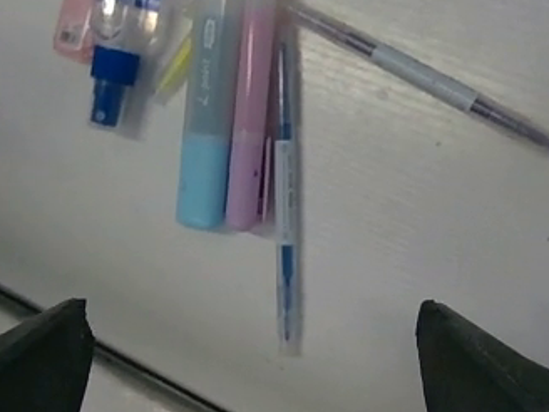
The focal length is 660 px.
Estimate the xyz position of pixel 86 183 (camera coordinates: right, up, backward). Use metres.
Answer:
(-0.103, 0.012, -0.359)

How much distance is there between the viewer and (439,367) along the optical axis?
0.129m

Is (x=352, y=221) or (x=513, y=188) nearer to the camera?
(x=513, y=188)

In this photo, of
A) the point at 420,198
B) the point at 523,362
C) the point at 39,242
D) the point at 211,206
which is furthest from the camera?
the point at 39,242

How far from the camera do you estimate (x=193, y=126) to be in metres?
0.308

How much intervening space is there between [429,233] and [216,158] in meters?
0.102

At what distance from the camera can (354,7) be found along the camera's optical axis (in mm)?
294

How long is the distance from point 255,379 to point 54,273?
13.4 centimetres

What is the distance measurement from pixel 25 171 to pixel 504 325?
26.9 cm

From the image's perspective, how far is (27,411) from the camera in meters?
0.112

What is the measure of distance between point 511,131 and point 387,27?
0.070m

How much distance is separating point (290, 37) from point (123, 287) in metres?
0.157

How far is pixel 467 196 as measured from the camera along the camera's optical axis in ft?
0.906

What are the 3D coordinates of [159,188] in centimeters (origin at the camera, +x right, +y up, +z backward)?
(-5.9, 0.9, -34.0)

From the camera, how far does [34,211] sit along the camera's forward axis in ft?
1.231

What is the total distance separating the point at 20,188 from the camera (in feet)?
1.243

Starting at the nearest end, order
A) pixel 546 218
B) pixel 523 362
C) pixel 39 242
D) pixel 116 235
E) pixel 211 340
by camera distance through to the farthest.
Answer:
pixel 523 362 → pixel 546 218 → pixel 211 340 → pixel 116 235 → pixel 39 242

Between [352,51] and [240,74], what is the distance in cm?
5.1

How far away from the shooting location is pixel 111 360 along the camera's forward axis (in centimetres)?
35.8

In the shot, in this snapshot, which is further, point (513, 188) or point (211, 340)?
point (211, 340)

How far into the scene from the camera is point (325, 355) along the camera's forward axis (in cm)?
30.5

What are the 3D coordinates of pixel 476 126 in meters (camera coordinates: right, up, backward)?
(0.084, 0.033, -0.274)
